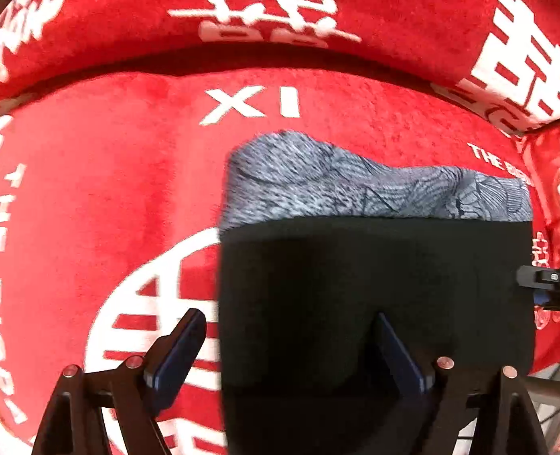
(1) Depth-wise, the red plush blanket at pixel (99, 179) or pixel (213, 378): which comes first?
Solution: pixel (213, 378)
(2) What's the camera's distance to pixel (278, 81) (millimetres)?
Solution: 245 mm
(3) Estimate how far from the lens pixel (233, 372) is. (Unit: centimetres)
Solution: 9.2 cm
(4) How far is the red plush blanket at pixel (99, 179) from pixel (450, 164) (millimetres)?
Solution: 377 mm
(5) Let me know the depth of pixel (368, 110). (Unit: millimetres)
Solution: 244 mm
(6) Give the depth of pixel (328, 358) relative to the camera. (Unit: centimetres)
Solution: 9.1 cm
